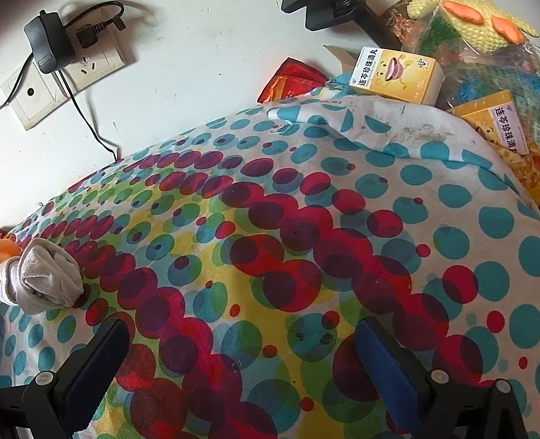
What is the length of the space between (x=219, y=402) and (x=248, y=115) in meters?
0.300

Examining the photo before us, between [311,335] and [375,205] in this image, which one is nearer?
[311,335]

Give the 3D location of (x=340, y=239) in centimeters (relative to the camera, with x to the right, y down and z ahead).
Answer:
(4.2, 1.1, 15.7)

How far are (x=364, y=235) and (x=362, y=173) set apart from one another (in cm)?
6.0

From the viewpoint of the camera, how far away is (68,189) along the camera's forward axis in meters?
0.317

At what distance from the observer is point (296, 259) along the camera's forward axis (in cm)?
15.4

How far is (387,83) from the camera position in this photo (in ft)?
0.703

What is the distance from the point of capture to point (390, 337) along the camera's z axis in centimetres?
8.9

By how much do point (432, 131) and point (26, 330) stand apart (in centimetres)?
39.4

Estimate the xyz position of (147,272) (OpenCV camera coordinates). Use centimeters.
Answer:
(-8.6, 3.6, 17.4)

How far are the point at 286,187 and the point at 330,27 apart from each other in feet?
0.837

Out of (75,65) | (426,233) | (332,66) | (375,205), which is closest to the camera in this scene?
(426,233)

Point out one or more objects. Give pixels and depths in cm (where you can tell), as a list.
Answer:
- blanket (286, 230): 17.2 cm
- orange toy (0, 251)
- grey sock (45, 277): 13.8 cm
- knitted yellow toy (474, 20)

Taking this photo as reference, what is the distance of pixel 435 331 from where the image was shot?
0.345ft

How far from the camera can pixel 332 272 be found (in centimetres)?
14.3

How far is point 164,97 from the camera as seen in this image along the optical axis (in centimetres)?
29.7

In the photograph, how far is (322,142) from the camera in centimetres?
23.3

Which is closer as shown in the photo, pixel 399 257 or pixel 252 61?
pixel 399 257
